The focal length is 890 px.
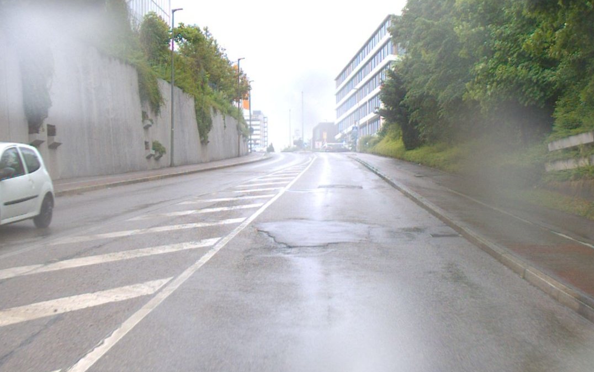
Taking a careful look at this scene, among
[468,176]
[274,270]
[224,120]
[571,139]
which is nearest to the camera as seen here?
[274,270]

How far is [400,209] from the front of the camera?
19.9 meters

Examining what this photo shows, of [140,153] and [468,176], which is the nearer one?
[468,176]

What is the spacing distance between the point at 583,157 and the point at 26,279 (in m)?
17.1

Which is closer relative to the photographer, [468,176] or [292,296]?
[292,296]

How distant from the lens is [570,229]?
47.0 ft

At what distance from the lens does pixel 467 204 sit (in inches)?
777

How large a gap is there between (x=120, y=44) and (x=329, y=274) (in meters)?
34.6

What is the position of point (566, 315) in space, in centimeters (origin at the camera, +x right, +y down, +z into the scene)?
(245, 112, 813)

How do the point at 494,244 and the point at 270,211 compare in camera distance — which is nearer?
the point at 494,244

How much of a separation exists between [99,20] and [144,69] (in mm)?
7871

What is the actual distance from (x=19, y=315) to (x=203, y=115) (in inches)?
1978

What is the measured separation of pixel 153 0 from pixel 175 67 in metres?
9.56

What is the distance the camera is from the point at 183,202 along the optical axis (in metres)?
21.9

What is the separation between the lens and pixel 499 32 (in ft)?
103

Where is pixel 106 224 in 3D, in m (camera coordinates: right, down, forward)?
(-3.45, 0.66, 16.26)

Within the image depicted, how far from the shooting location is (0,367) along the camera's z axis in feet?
20.0

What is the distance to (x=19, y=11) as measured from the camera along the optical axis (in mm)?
29090

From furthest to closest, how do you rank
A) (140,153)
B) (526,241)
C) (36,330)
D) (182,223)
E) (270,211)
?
(140,153) > (270,211) > (182,223) > (526,241) > (36,330)

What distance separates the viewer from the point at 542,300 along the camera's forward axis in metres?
8.88

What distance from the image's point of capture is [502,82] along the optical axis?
29744 millimetres

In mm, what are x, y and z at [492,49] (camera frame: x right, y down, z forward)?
(7272, -4842, 32924)

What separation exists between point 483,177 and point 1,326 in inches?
994
